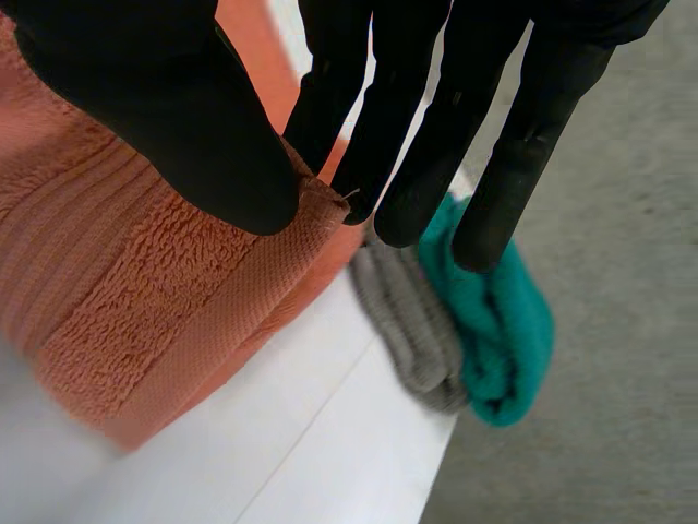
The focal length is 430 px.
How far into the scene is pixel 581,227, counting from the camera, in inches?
about 25.8 inches
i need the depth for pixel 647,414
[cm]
about 72.5 centimetres
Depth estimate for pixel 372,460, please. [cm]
about 31.1 centimetres
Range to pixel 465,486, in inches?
about 39.4 inches
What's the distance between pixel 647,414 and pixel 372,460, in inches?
about 25.8 inches
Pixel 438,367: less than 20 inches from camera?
yes
